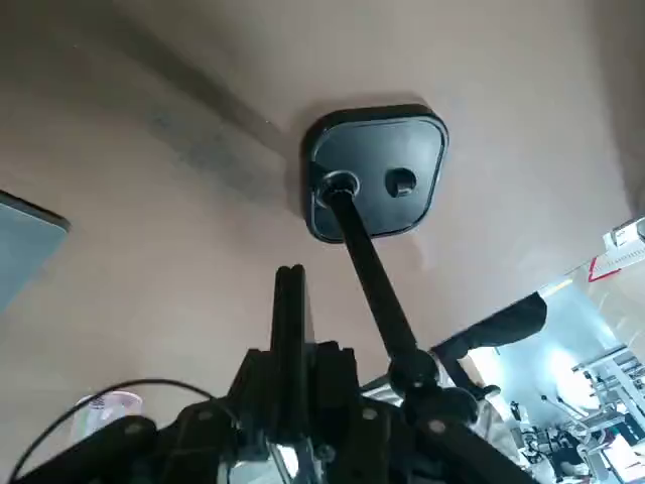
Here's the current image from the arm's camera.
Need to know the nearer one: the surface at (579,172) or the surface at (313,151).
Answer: surface at (313,151)
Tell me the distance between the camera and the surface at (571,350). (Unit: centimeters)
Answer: 360.4
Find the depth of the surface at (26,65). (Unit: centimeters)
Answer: 22.4
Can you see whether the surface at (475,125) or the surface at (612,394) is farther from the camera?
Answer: surface at (612,394)
